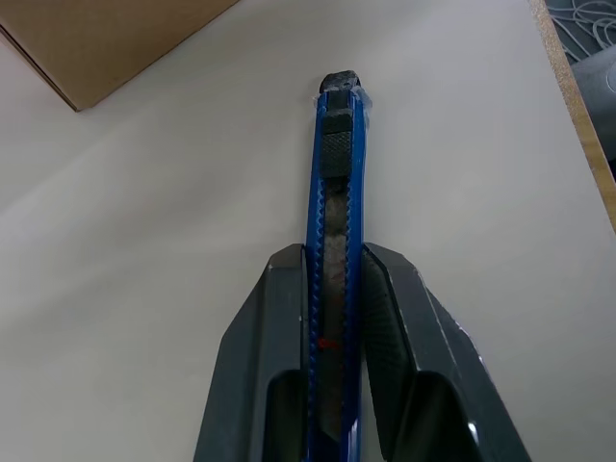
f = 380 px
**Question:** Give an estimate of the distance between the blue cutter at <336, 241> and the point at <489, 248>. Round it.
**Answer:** Roughly 4 cm in a straight line.

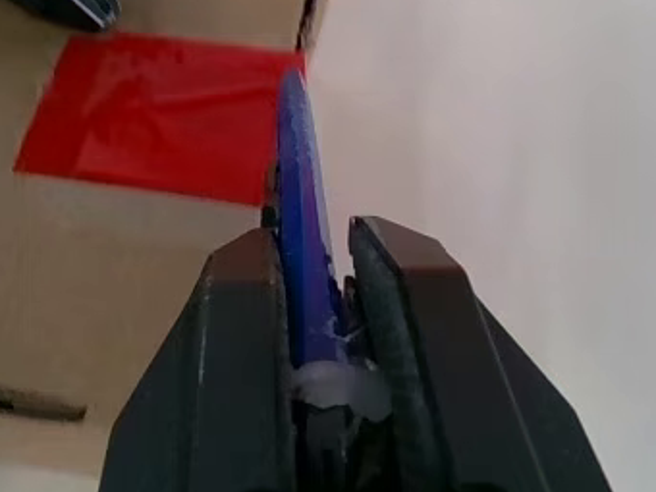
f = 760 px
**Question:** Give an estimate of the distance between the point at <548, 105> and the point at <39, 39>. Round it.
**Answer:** Roughly 17 cm in a straight line.

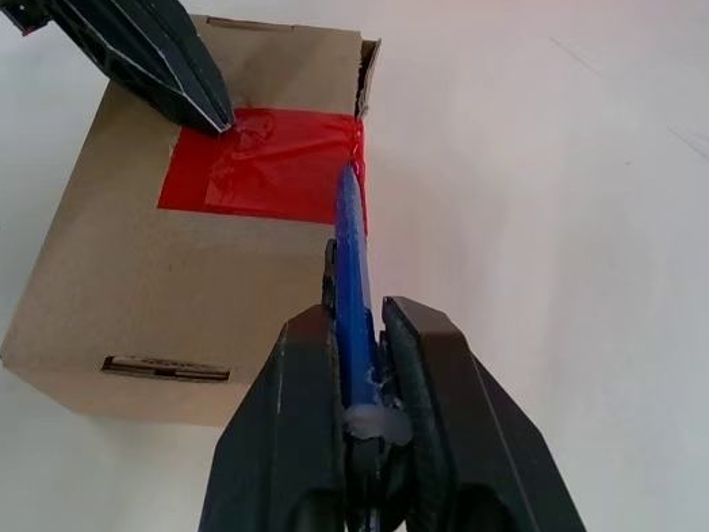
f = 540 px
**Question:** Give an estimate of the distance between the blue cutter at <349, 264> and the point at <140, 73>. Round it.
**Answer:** Roughly 10 cm in a straight line.

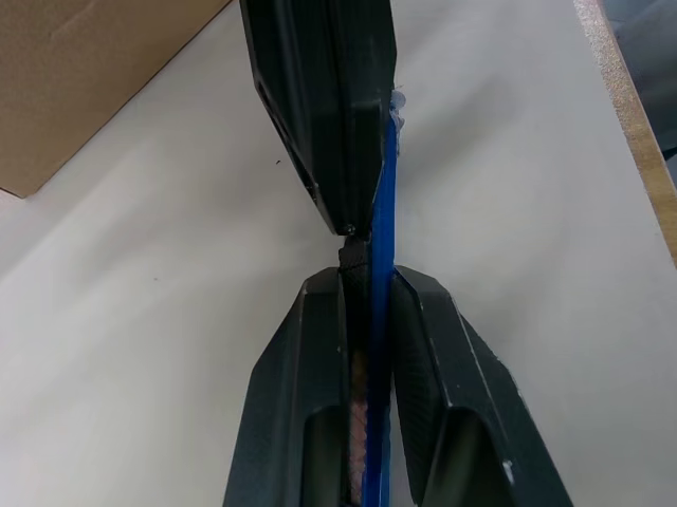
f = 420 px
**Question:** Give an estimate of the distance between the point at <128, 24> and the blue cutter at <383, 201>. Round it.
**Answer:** Roughly 11 cm in a straight line.

